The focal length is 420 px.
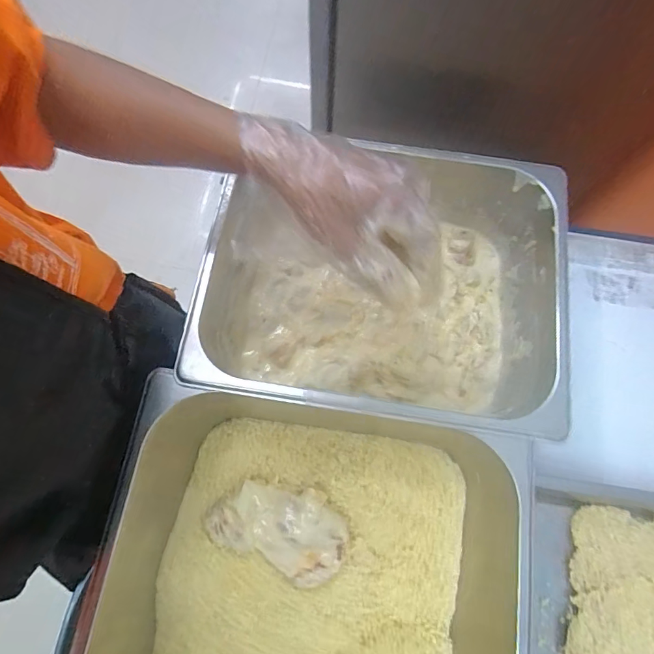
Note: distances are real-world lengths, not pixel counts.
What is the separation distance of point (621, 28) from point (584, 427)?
0.702 m

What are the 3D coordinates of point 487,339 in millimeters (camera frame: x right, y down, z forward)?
(173, 13, 457)

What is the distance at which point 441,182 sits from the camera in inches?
17.71

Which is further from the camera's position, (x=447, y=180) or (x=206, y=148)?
(x=447, y=180)

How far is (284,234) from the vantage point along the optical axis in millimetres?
300

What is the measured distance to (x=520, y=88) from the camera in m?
0.939

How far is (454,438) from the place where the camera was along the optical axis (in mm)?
429

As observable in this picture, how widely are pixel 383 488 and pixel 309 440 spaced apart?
9.4 cm

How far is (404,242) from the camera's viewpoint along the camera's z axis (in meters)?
0.295

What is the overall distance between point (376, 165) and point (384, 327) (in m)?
0.215

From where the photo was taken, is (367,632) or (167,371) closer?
(167,371)

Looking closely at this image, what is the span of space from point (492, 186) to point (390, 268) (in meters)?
0.209

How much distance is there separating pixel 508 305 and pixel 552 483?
0.182 meters

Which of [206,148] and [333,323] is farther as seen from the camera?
[333,323]

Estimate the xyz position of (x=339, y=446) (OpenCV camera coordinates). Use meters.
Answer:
(0.014, 0.130, 0.460)

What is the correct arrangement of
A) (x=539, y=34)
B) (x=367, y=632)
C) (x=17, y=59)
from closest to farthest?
(x=17, y=59), (x=367, y=632), (x=539, y=34)

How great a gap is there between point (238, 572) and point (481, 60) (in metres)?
1.110

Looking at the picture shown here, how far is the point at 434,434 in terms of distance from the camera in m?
0.437

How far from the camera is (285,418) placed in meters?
0.462

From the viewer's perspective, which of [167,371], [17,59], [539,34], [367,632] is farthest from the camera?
[539,34]

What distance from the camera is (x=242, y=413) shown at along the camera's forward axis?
462 millimetres

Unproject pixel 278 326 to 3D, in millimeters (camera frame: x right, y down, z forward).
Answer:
(-52, 0, 455)

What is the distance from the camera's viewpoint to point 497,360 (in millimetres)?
454
